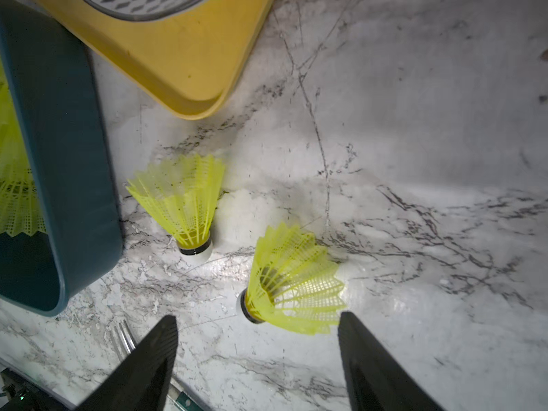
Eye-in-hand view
Q: From the camera's point of view, is the point at 90,119 or the point at 484,145 farther away?
A: point at 90,119
Q: Depth order question: does the box at 76,185 come after the point at 286,84 going away from the camera? Return a boolean.
A: true
Q: In this picture, how far from the camera is the point at 497,341 (millimetres)? Just the number.
A: 148
Q: What depth does the camera see the point at 482,282 at (millimetres)? Just the number.
A: 142
